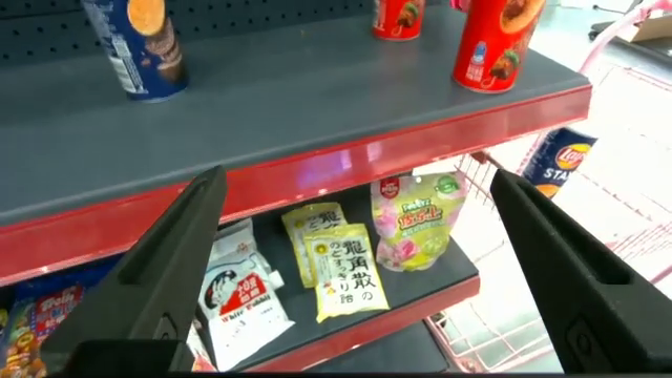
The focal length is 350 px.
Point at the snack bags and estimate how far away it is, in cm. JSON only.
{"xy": [341, 257], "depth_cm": 67.9}
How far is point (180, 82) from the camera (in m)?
0.36
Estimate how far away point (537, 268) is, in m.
0.10
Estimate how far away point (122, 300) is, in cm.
7.5
